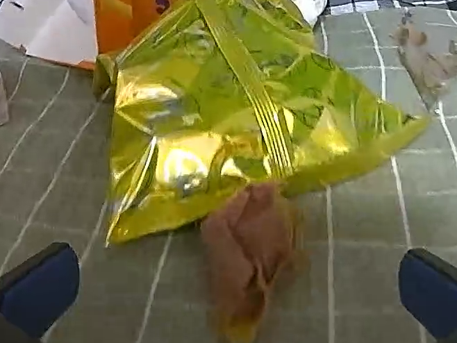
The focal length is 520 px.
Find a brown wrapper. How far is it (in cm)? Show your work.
Position in the image: (249, 257)
Endpoints: (243, 189), (264, 313)
Span in the image = √((264 − 243)² + (313 − 189)²) = 126 px
Physical span ≈ 4.1 cm
Depth = focal length × physical span / span in the image = 520 × 4.1 / 126 = 16.9 cm
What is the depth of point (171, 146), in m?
0.18
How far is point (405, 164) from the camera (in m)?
0.22
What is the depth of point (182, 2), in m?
0.22
